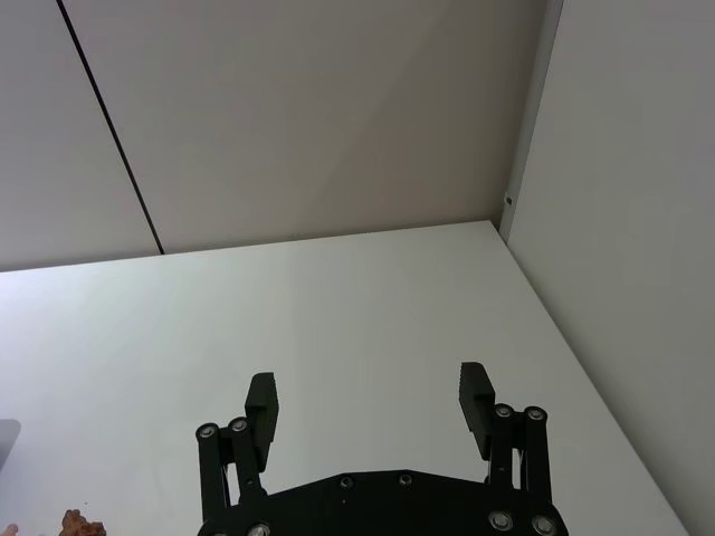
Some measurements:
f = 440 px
Which sits further from the lens, point x=255, y=508 or point x=59, y=381?
Point x=59, y=381.

Need the closer of point x=261, y=430 and point x=460, y=165 to the camera.
Point x=261, y=430.

How far from the camera would you say point x=521, y=58 is?
Approximately 17.2 in.

More than 26 in between the camera and point x=371, y=163? (Y/N)
N.

What's the camera depth reading for point x=24, y=377?
Approximately 16.2 in.

